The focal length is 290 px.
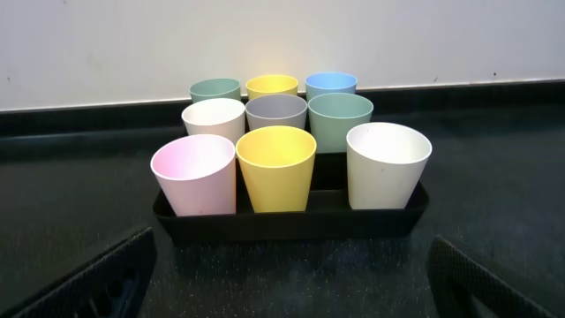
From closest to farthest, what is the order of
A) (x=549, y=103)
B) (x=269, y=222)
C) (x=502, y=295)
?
(x=502, y=295) < (x=269, y=222) < (x=549, y=103)

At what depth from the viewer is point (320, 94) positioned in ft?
1.233

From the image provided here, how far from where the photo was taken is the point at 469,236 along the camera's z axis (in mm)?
286

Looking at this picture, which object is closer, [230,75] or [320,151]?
[320,151]

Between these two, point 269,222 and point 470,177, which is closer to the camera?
point 269,222

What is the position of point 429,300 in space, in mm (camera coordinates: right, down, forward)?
(125, 115, 231)

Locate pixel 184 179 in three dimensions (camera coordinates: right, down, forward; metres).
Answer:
(-0.074, 0.016, 0.232)

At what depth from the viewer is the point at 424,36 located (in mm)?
476

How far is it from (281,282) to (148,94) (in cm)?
40.4

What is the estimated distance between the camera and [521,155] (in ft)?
1.315

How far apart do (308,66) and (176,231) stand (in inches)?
13.64

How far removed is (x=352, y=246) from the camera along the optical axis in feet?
0.926

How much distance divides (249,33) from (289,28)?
64 millimetres

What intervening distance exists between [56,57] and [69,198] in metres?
0.249

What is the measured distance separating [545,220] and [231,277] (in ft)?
1.082

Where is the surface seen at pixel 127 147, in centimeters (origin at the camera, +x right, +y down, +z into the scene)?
(-24.7, -2.1, 47.3)

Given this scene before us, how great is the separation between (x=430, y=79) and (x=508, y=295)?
53.5 centimetres

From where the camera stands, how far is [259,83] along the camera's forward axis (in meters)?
0.428

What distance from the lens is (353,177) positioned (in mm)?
277

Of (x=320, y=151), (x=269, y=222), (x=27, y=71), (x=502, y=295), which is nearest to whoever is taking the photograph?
(x=502, y=295)

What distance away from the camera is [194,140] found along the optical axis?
28.6cm

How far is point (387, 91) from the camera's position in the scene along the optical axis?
510 millimetres
